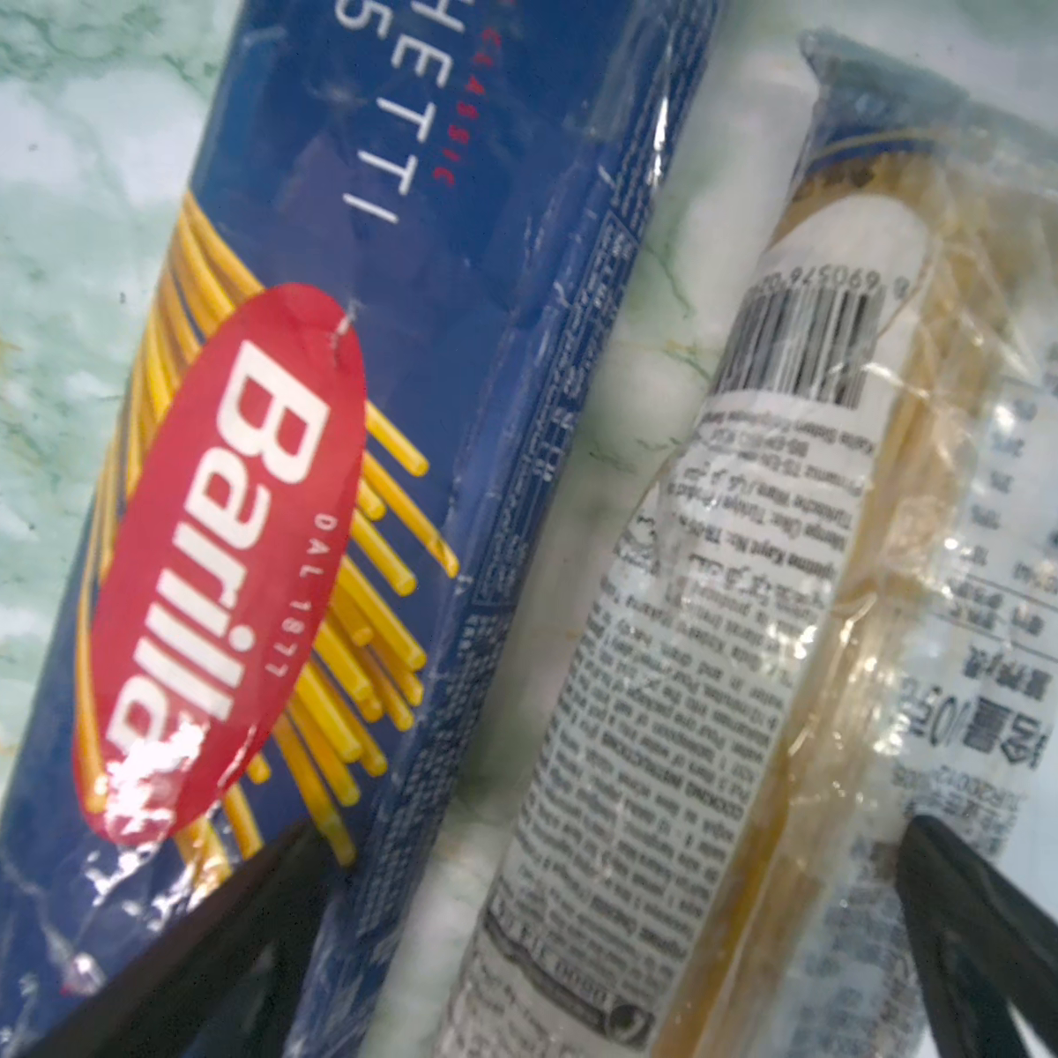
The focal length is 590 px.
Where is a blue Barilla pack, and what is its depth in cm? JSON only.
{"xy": [415, 211], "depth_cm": 9.1}
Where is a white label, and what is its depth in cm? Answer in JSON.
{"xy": [721, 582], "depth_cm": 9.2}
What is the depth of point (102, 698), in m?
0.090
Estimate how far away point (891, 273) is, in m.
0.091
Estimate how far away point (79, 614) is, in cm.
9.3
